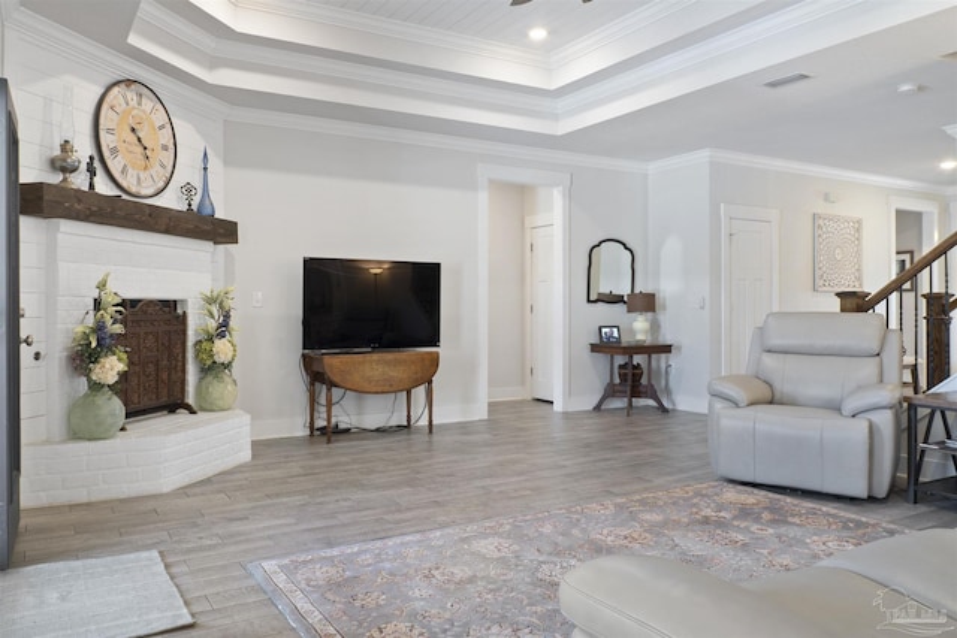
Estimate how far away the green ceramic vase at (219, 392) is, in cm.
450.8
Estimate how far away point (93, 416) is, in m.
3.598
